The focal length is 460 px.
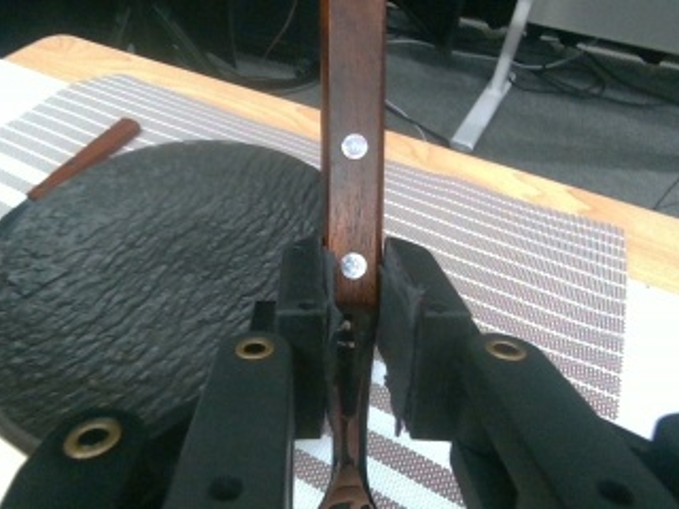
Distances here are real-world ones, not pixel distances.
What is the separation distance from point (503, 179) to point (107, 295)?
29.1 centimetres

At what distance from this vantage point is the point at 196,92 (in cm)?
42.4

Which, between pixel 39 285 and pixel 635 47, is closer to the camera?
pixel 39 285

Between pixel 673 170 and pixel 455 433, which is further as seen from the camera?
pixel 673 170

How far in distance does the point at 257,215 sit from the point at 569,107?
1.589m

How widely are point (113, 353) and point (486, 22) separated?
6.737ft

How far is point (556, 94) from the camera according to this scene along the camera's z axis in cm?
161.6

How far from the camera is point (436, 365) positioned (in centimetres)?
7.6

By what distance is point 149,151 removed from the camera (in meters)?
0.296

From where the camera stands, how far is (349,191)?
88 millimetres

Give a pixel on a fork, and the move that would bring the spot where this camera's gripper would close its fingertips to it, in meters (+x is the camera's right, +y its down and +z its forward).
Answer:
(353,149), offset (0.002, -0.029, -0.024)

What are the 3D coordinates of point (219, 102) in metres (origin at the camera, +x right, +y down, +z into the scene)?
(-0.110, -0.139, 0.414)

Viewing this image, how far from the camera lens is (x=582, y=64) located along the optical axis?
1.755 m

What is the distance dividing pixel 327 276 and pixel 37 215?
249mm

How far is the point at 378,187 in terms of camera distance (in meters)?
0.089

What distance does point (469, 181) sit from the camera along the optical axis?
35.7 cm

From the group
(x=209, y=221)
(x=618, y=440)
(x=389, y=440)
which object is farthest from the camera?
(x=209, y=221)

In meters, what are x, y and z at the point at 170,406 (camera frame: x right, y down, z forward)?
(-0.074, 0.067, 0.196)
